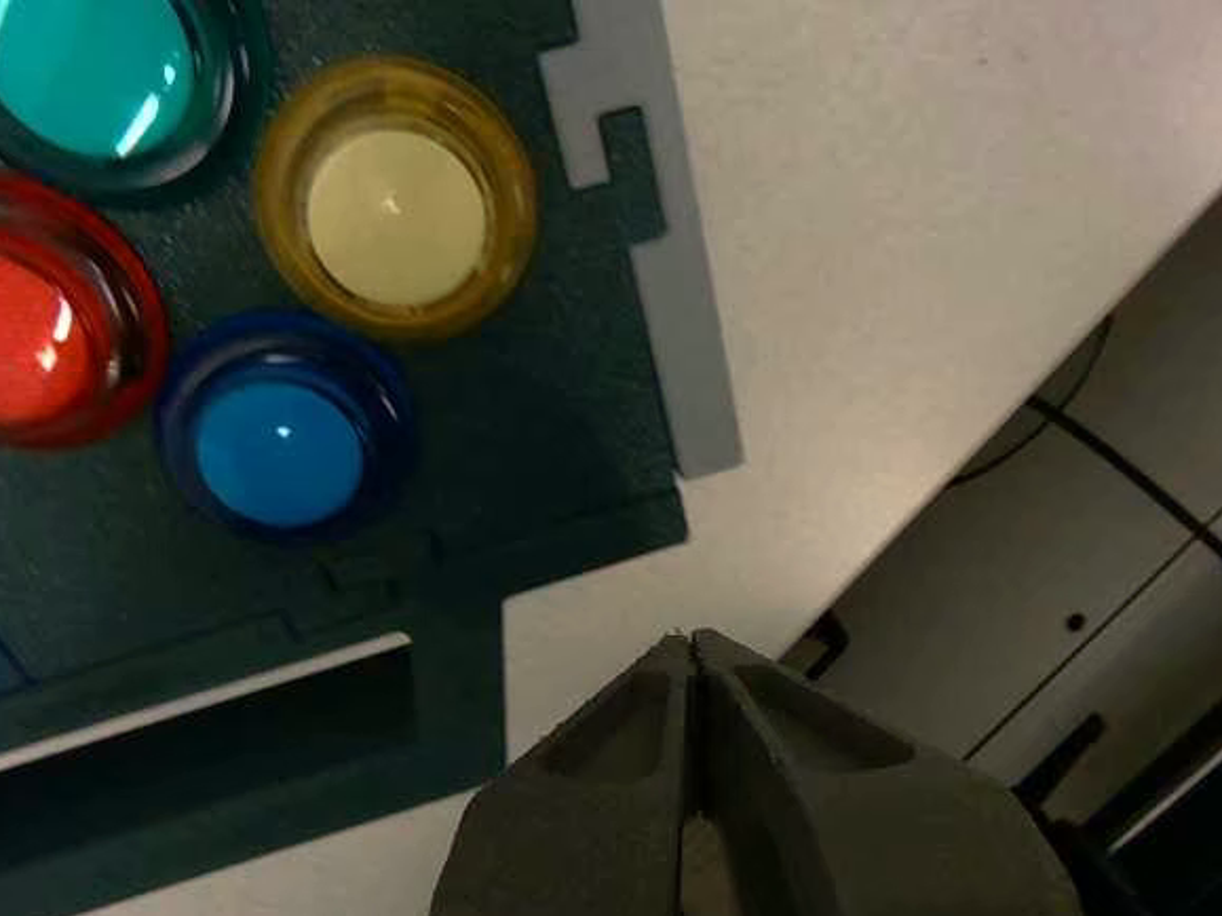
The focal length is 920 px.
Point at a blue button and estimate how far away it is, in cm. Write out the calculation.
Location: (275, 442)
Edge pixels: (195, 454), (364, 454)
Size in the image = 364 - 195 = 169 px
Actual size ~ 2.1 cm
Distance = focal length * actual size / size in the image = 920 * 2.1 / 169 = 11.4 cm
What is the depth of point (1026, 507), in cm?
45.4
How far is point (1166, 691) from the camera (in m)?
0.395
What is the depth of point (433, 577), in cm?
14.0
